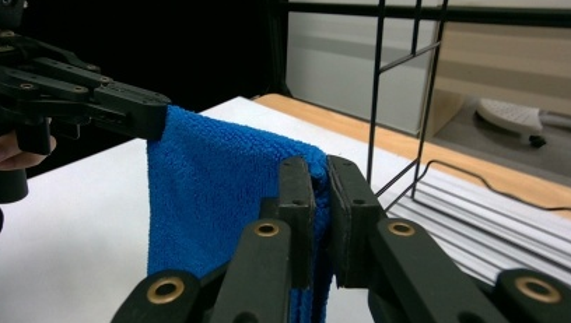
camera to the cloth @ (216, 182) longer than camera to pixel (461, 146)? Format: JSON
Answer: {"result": false}
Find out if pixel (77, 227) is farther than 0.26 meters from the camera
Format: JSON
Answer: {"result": true}
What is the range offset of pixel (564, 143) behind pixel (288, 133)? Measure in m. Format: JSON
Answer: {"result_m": 0.942}
